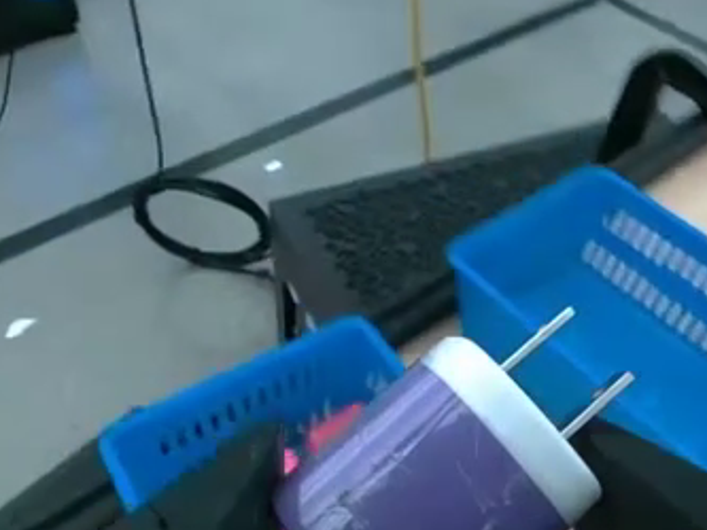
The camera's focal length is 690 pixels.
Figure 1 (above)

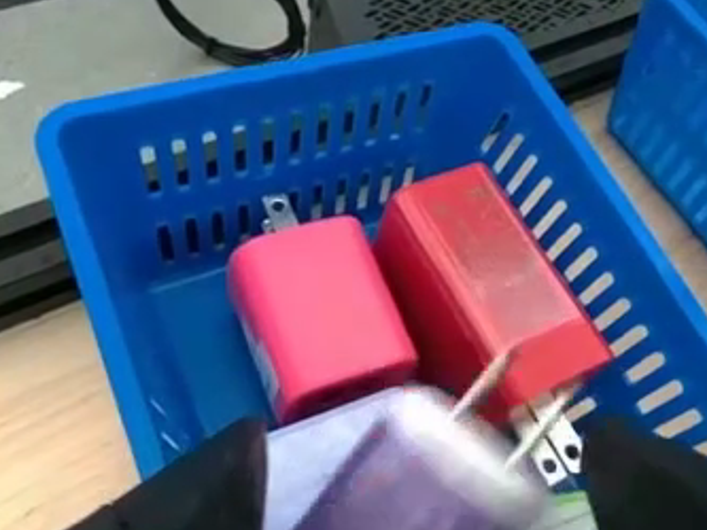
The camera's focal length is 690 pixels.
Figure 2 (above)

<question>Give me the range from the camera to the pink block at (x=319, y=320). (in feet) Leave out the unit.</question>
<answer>0.5</answer>
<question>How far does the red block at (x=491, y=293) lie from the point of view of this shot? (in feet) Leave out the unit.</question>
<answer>0.5</answer>
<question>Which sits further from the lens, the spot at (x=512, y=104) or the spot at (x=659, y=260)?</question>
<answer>spot at (x=512, y=104)</answer>
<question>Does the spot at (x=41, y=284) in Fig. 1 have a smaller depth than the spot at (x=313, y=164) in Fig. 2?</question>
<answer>nope</answer>
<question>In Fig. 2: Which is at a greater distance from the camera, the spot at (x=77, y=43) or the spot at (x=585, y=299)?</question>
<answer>spot at (x=77, y=43)</answer>
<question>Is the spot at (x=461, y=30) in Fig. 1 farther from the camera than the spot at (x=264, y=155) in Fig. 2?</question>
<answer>yep</answer>
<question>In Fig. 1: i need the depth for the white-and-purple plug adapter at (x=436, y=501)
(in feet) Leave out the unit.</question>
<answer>0.3</answer>
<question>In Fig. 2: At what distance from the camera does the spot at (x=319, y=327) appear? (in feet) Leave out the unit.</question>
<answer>0.5</answer>
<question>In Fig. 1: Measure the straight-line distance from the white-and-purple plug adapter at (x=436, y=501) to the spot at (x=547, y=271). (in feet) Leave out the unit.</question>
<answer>1.0</answer>
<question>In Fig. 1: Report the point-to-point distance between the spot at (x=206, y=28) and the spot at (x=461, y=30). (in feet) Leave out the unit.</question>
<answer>2.7</answer>
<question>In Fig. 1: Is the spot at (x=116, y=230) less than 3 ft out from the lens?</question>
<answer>nope</answer>
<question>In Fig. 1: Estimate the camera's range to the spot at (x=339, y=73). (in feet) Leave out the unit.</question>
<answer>6.9</answer>
